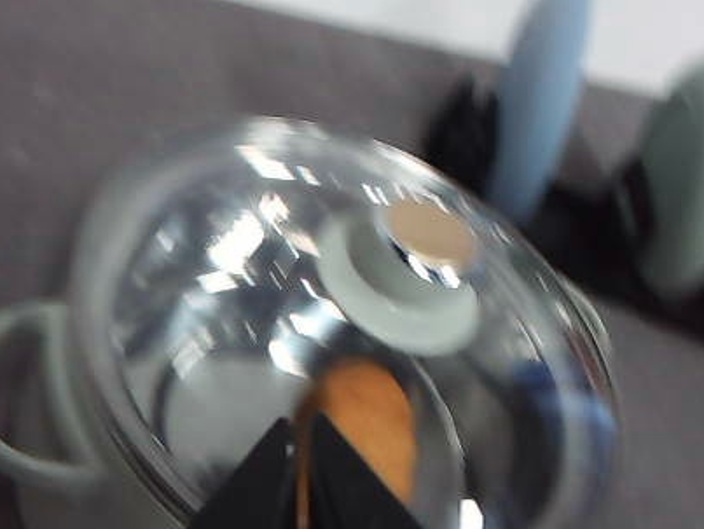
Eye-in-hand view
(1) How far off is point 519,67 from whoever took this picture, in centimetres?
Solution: 58.6 centimetres
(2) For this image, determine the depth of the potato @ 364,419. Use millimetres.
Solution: 345 millimetres
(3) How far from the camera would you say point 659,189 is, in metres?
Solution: 0.655 metres
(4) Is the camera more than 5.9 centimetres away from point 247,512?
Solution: yes
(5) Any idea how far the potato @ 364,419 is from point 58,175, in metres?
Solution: 0.292 metres
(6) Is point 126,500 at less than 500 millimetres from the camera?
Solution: yes
